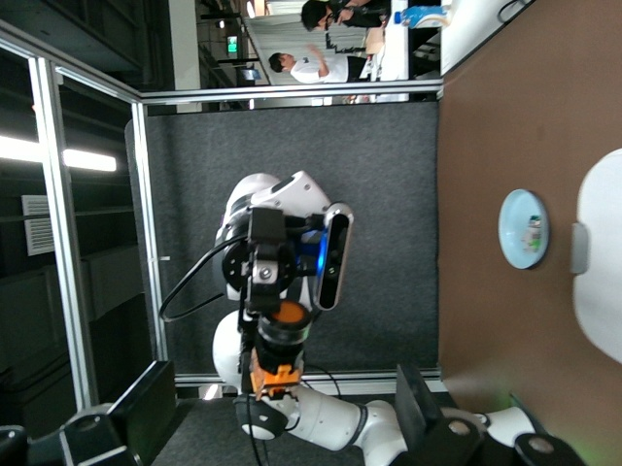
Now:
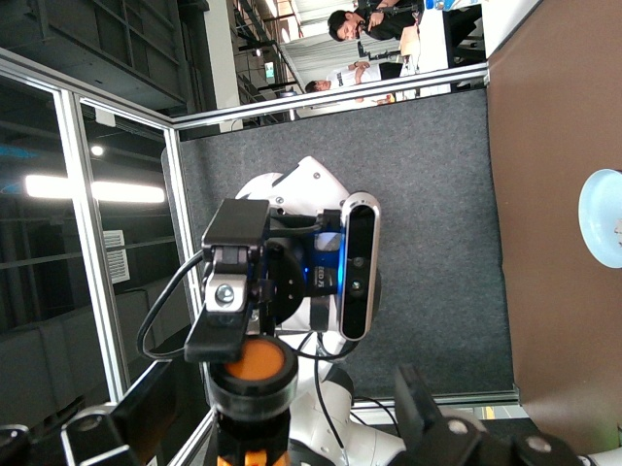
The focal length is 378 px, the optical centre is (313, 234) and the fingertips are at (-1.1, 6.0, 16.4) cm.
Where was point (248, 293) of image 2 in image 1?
[278, 273]
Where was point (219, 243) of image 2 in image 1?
[260, 240]
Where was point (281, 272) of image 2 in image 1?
[283, 256]
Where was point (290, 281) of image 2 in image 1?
[287, 265]
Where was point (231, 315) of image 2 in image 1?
[269, 286]
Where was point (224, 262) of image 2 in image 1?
[263, 253]
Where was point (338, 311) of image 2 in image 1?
[315, 288]
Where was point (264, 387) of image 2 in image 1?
[293, 326]
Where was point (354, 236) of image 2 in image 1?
[333, 235]
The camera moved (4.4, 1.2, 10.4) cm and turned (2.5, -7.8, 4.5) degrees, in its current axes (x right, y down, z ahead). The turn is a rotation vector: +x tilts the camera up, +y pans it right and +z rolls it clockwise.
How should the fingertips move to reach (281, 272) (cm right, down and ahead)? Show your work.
Match in image 1: (283, 256)
Lens distortion: small
Without the rotation = (283, 256) rotated by (-2.5, 7.8, -4.5) degrees = (337, 273)
Disparity in x = 337 − 281 = 56 px
Pixels from centre = 337 − 313 = 24 px
Depth = (focal length × move right − pixels from centre × move ahead) ÷ disparity = (378 × 4.4 − 24 × 10.4) ÷ 56 = (1663.2 − 249.6) ÷ 56 = 1413.6 ÷ 56 = 25.2 cm
Right of the camera = (x − centre x) × depth ÷ focal length = (281 − 313) × 25.2 ÷ 378 = -2.1 cm
Down from the camera = (y − centre y) × depth ÷ focal length = (272 − 234) × 25.2 ÷ 378 = 2.5 cm
Offset = (right, down, depth) − fingertips = (-2.1, 2.5, 25.2) − (-1.1, 6.0, 16.4) = (-1.0, -3.5, 8.8) cm
Between the fingers? no
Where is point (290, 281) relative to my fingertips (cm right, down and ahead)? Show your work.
Match in image 1: (287, 265)
Lens distortion: small
Without the rotation = (287, 265) rotated by (-2.5, 7.8, -4.5) degrees = (342, 282)
Disparity in x = 342 − 290 = 52 px
Pixels from centre = 342 − 313 = 29 px
Depth = (focal length × move right − pixels from centre × move ahead) ÷ disparity = (378 × 4.4 − 29 × 10.4) ÷ 52 = (1663.2 − 301.6) ÷ 52 = 1361.6 ÷ 52 = 26.2 cm
Right of the camera = (x − centre x) × depth ÷ focal length = (290 − 313) × 26.2 ÷ 378 = -1.6 cm
Down from the camera = (y − centre y) × depth ÷ focal length = (281 − 234) × 26.2 ÷ 378 = 3.3 cm
Offset = (right, down, depth) − fingertips = (-1.6, 3.3, 26.2) − (-1.1, 6.0, 16.4) = (-0.5, -2.7, 9.8) cm
Between the fingers? no
